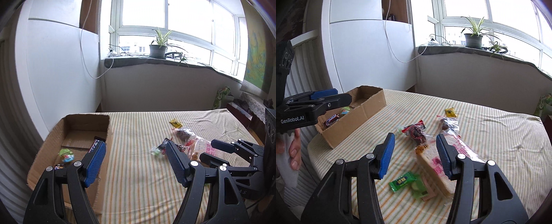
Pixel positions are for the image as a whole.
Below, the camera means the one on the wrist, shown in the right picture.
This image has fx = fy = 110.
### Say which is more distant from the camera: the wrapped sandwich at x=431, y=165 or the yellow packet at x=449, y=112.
the yellow packet

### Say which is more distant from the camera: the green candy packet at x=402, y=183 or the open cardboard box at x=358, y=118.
the open cardboard box

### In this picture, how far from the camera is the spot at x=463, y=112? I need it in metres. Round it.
approx. 0.31 metres

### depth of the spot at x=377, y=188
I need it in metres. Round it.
approx. 0.14 metres

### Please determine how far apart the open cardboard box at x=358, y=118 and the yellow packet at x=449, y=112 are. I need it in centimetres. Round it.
approx. 27 centimetres

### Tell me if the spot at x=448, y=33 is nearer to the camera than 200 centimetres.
yes

